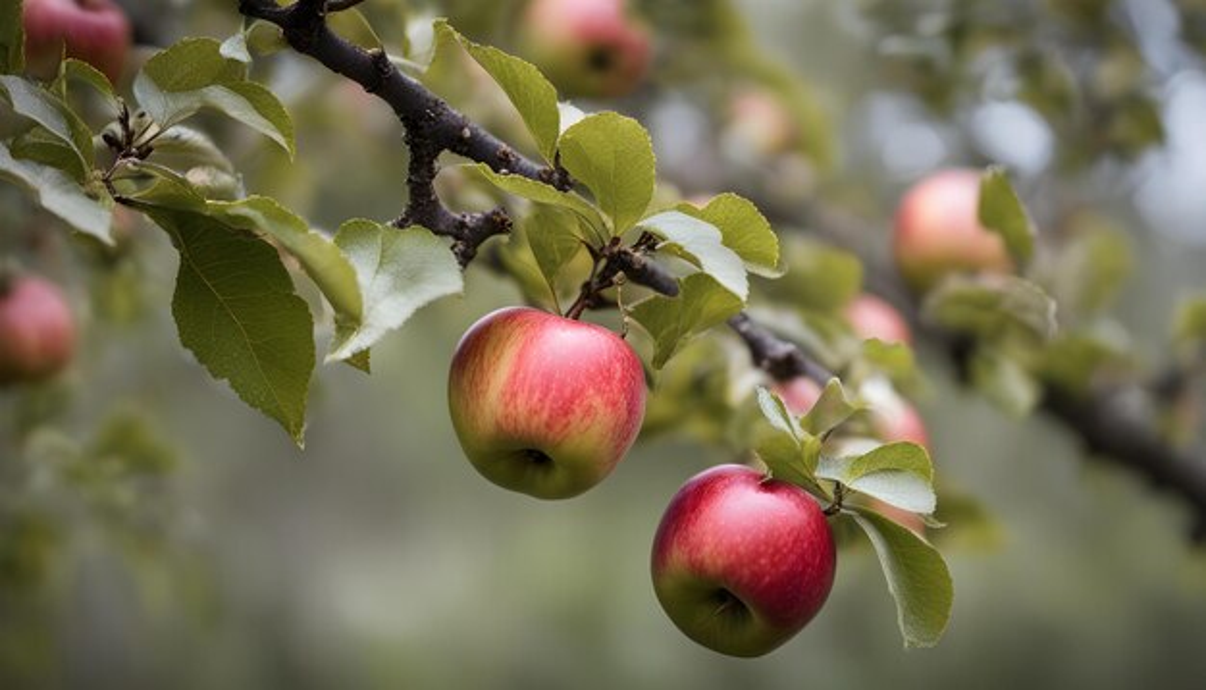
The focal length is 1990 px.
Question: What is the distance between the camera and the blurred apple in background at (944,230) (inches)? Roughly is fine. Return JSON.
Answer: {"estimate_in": 52}

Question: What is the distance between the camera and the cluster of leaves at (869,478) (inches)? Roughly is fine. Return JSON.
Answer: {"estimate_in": 28}

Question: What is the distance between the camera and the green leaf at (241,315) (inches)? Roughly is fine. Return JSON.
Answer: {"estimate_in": 27}

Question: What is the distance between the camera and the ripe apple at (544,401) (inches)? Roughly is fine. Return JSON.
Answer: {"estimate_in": 28}

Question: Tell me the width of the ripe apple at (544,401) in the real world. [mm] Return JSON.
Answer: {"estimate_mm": 70}

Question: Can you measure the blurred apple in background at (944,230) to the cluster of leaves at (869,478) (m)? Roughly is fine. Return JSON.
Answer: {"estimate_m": 0.63}

